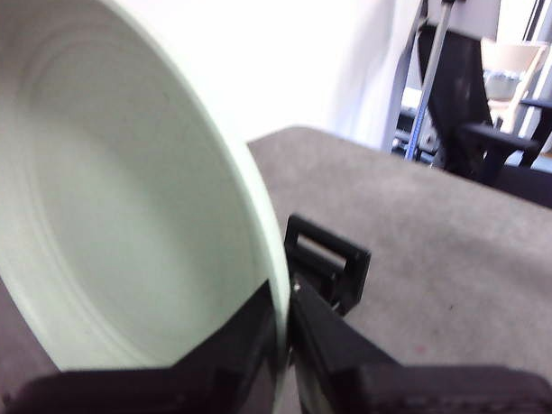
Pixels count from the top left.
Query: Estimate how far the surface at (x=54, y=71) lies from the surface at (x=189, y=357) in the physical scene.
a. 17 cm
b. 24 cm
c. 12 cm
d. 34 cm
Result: c.
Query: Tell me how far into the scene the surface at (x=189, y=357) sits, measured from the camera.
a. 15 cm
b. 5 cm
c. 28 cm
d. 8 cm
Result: d.
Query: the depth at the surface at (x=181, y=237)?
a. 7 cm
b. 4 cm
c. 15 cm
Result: c.
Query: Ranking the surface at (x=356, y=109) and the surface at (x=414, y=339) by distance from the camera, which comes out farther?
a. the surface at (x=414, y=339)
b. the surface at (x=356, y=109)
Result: b.
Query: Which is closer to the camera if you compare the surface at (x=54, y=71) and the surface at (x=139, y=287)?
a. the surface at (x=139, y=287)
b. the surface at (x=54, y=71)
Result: b.
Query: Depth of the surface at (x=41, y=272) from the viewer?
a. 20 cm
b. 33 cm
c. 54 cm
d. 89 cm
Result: a.
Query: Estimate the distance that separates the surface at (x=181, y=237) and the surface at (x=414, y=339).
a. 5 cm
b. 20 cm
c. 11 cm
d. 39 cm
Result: d.
